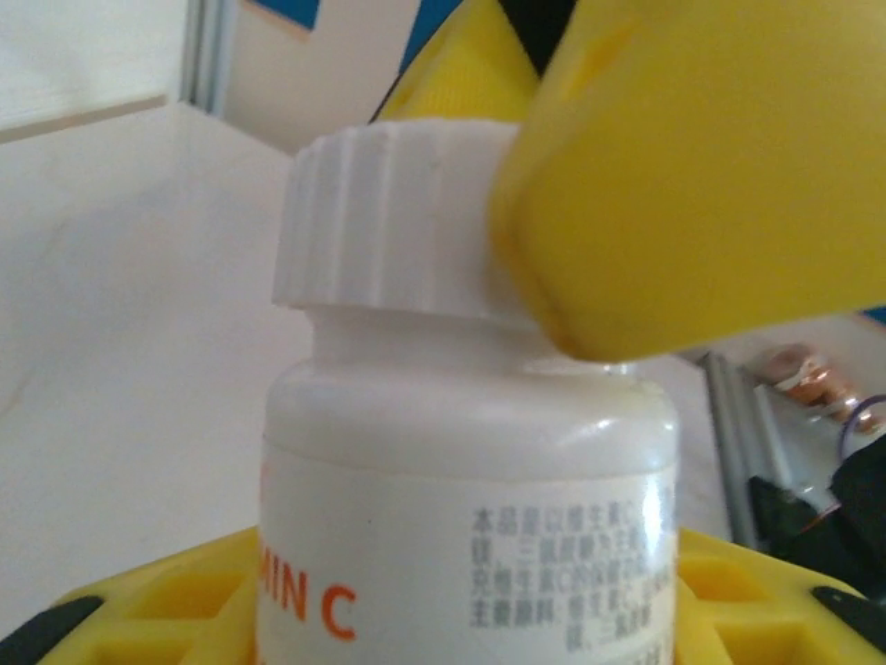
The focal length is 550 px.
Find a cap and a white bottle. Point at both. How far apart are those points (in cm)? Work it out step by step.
Cap: at (385, 232), depth ≈ 4.7 cm
White bottle: at (468, 481), depth ≈ 4.5 cm
Difference across the image ≈ 2.2 cm
Depth difference = 4.7 - 4.5 = 0.2 cm
Straight-line distance = √(difference across the image² + depth difference²) = √(2.2² + 0.2²) = 2.2 cm
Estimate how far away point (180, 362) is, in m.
0.367
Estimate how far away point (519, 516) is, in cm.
4.5
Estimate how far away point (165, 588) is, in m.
0.068
